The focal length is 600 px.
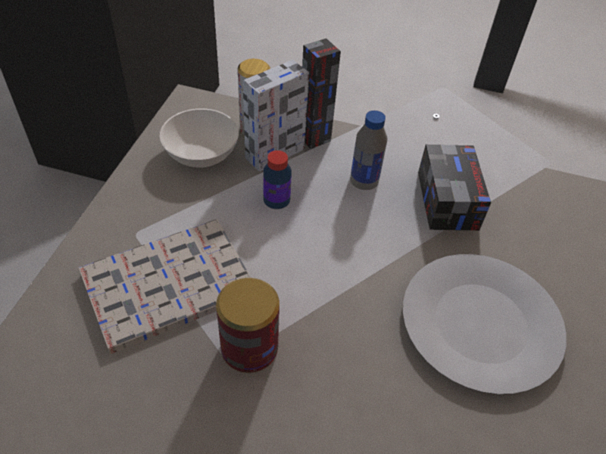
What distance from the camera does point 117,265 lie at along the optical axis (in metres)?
0.836

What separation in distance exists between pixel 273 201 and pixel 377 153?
0.176 metres

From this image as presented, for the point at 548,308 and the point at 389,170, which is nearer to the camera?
the point at 548,308

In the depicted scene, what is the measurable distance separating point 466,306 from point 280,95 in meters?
0.412

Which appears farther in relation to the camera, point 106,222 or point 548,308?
point 106,222

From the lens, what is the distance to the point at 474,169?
92.8 cm

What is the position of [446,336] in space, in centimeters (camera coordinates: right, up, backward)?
(19.2, -14.7, -80.1)

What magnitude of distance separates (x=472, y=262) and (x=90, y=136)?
1397 mm

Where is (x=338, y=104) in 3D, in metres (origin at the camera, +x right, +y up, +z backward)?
(0.140, 0.488, -2.369)

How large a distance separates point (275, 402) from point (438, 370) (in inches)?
8.25

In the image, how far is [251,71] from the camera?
0.950m

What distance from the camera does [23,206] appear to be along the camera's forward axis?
193.9cm

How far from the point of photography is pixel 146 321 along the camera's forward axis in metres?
0.781

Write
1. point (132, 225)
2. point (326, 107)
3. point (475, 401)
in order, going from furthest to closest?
1. point (326, 107)
2. point (132, 225)
3. point (475, 401)

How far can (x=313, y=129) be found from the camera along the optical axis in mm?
1002

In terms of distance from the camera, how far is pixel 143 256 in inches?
33.45

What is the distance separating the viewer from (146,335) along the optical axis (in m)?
0.773
